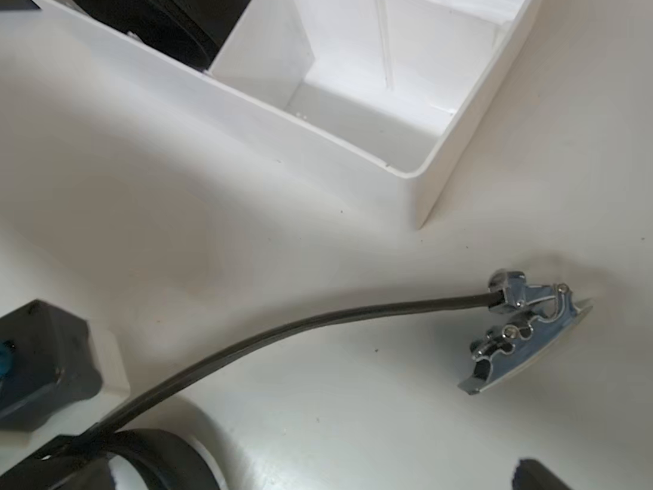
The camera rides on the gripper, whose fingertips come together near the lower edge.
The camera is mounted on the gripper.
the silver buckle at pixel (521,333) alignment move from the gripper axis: right by 4.5 in, then down by 1.6 in
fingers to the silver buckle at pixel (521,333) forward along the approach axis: 4.5 in
